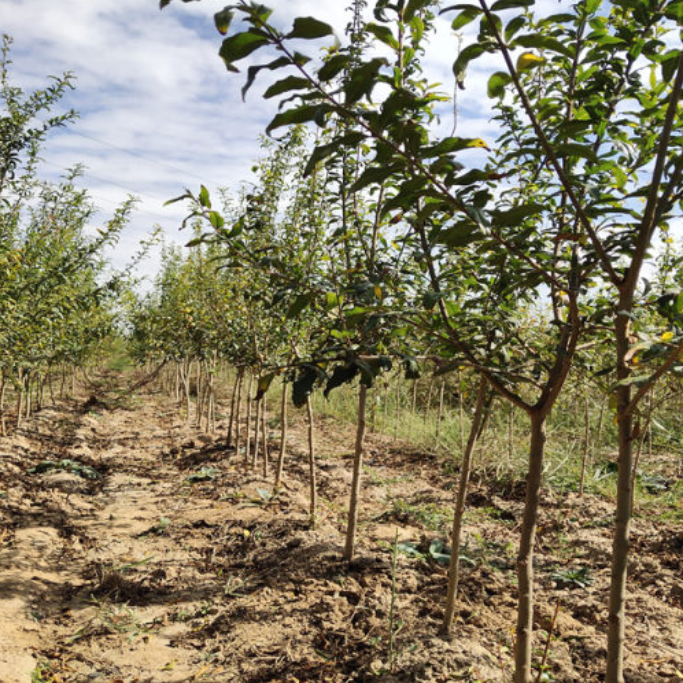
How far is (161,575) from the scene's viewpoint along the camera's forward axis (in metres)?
4.90

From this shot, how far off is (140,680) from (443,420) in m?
9.27

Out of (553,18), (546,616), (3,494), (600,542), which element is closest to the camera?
(553,18)

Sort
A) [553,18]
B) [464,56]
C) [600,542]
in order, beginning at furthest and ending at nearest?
[600,542]
[553,18]
[464,56]

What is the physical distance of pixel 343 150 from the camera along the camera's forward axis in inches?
140

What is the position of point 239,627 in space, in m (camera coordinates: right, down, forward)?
(-0.71, 2.01, 3.96)

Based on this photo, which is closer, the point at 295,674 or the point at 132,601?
the point at 295,674

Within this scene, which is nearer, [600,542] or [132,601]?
[132,601]

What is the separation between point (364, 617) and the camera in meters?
3.88

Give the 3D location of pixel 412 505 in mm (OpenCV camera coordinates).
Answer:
(891, 2054, 6985)

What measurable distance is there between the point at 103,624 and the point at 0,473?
16.2ft

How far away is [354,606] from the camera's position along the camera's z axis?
410 cm

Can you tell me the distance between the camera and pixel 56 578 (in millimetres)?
4838

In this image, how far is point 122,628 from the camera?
156 inches

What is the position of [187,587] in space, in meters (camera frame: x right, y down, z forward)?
(-1.29, 2.06, 4.73)

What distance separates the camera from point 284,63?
128cm

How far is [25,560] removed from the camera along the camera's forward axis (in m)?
5.06

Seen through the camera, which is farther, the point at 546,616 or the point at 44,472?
the point at 44,472

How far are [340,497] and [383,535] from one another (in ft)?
6.49

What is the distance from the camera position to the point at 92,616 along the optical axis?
13.7ft

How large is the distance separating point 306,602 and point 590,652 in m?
1.96

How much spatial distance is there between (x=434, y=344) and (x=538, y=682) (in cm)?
210

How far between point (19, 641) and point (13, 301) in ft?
13.4
